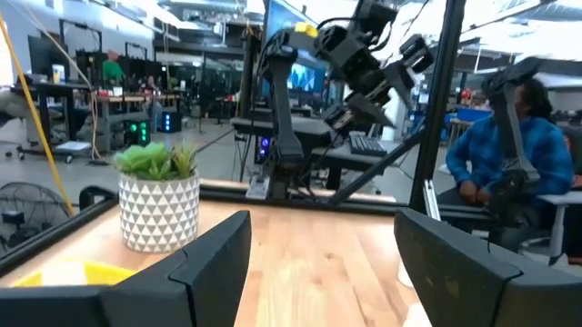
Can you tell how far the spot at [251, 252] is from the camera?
The spot at [251, 252] sits about 21.0 in away.

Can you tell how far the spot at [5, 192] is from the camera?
The spot at [5, 192] sits about 59.5 in away.

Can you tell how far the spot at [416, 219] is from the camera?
The spot at [416, 219] sits about 3.6 in away.

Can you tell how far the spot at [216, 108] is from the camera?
The spot at [216, 108] sits about 201.9 in away.

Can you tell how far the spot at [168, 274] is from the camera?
The spot at [168, 274] sits about 2.4 in away.

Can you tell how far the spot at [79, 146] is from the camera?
The spot at [79, 146] sits about 166.3 in away.

